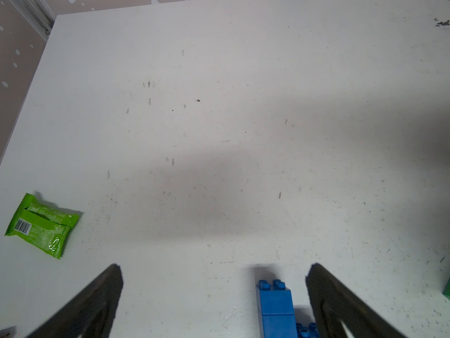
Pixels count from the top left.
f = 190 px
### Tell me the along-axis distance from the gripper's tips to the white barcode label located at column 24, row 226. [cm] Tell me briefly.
Close to 12.7 cm.

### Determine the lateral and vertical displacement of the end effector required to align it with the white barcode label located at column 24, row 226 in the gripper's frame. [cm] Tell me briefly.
The gripper should go 24.9 cm left and 9.2 cm down.

